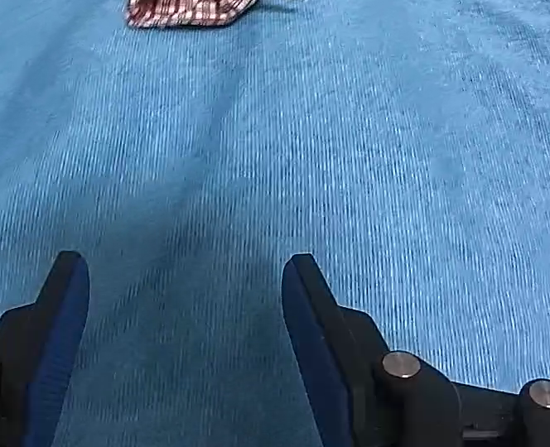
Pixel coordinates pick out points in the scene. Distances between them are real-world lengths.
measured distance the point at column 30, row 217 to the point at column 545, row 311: 17.2 cm
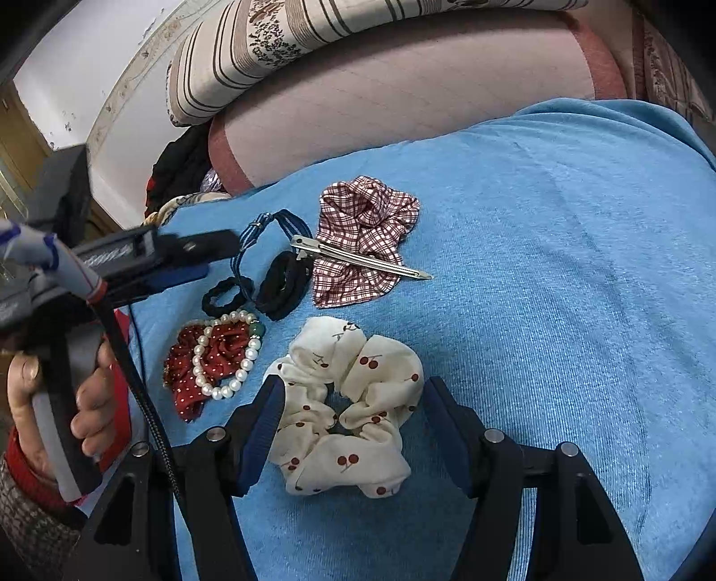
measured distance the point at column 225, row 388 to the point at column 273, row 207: 24.6 cm
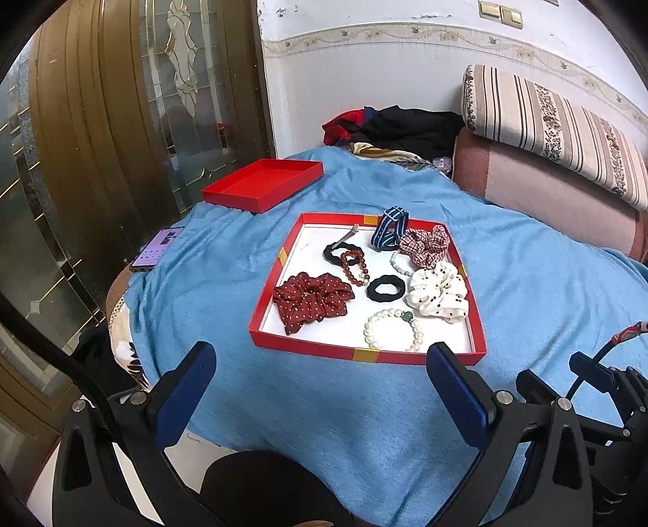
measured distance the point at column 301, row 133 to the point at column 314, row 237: 92.0 cm
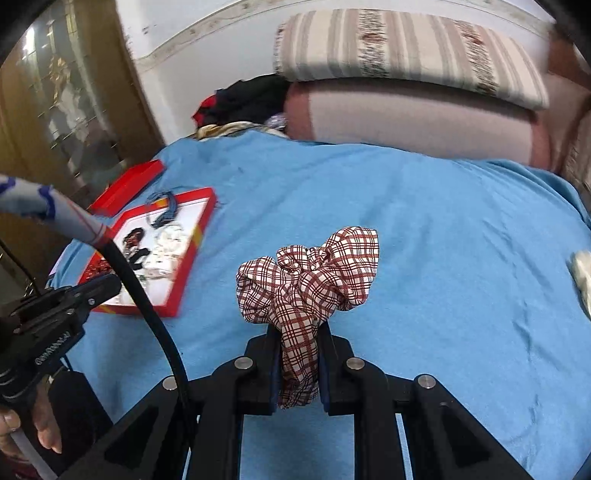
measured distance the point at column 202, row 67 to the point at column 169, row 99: 32.2 cm
